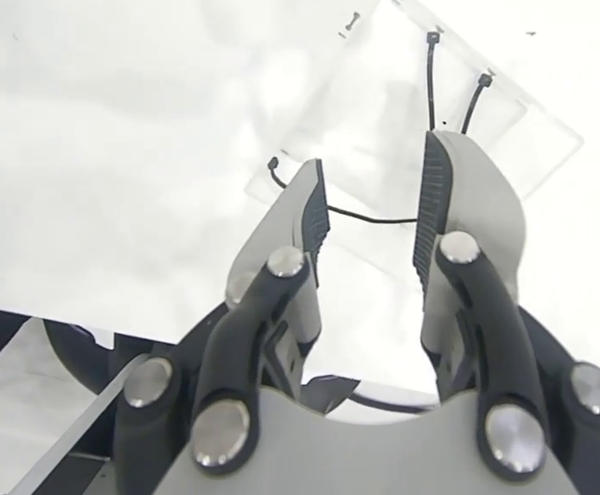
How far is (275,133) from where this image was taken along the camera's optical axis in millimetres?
178

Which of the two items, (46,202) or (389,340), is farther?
(389,340)

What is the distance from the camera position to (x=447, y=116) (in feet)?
0.521

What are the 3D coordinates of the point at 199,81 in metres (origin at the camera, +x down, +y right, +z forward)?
(-0.074, -0.044, 0.168)

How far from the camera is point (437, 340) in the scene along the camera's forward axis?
0.085m

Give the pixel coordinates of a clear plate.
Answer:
(520,118)

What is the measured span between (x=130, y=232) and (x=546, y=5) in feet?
0.745

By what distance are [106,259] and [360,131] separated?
15.5cm

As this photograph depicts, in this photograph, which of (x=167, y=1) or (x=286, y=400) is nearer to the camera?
(x=286, y=400)

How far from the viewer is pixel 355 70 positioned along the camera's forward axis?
0.154m

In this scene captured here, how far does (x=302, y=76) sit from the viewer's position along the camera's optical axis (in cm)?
16.0

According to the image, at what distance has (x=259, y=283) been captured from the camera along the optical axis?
89 mm

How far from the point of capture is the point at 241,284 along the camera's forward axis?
0.093 metres

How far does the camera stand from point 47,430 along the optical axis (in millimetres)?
1642

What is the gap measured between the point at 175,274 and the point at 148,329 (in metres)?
0.047

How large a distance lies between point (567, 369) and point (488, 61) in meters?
0.130

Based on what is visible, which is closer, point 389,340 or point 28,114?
point 28,114

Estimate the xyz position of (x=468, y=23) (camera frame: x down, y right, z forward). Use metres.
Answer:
(-0.092, 0.069, 0.135)
